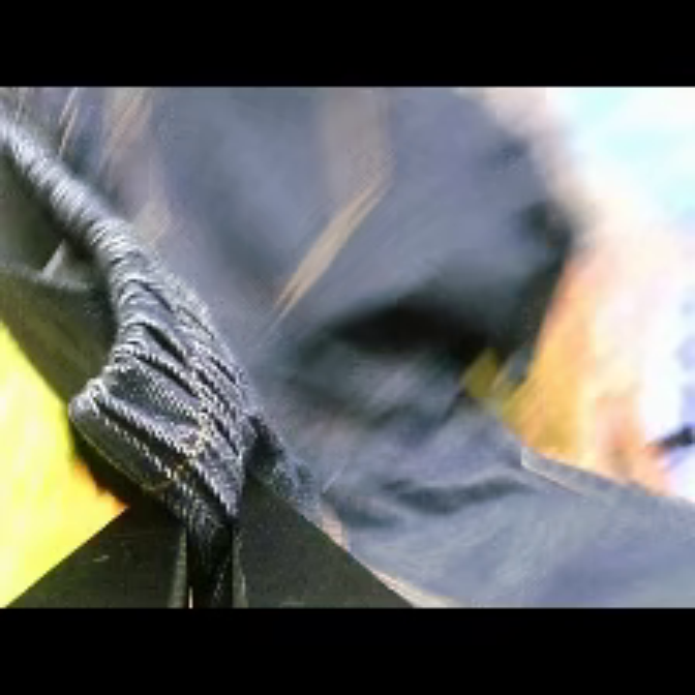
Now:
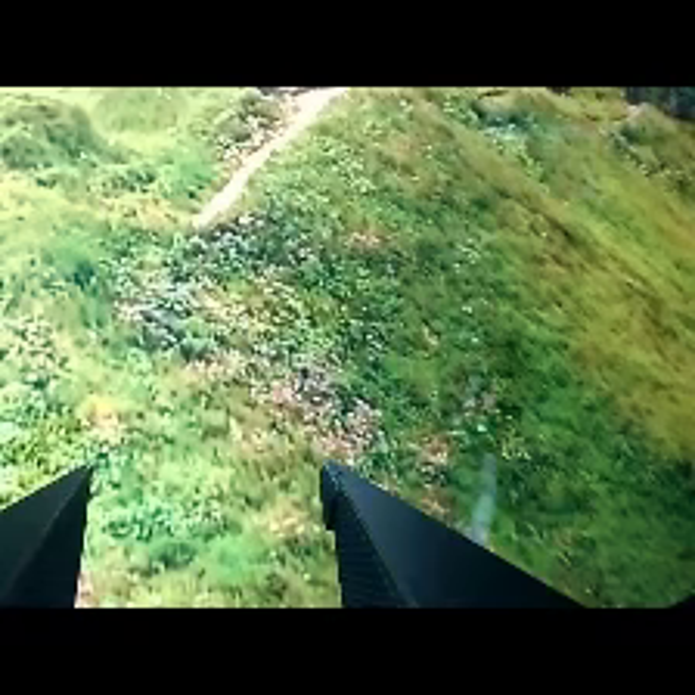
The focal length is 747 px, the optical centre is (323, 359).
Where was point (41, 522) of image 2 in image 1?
on the gripper
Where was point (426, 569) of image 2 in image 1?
on the gripper
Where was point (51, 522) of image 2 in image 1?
on the gripper
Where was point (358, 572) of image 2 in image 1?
on the gripper
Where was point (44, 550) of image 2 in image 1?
on the gripper
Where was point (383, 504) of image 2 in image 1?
on the gripper
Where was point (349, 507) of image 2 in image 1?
on the gripper
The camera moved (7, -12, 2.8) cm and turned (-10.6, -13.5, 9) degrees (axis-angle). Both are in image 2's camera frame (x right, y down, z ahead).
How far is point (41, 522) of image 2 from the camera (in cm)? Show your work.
In image 1: it moves with the camera, so can't triangulate
Depth by eye ≈ 12.7 cm
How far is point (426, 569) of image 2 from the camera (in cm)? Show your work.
In image 1: it moves with the camera, so can't triangulate
Depth by eye ≈ 11.1 cm
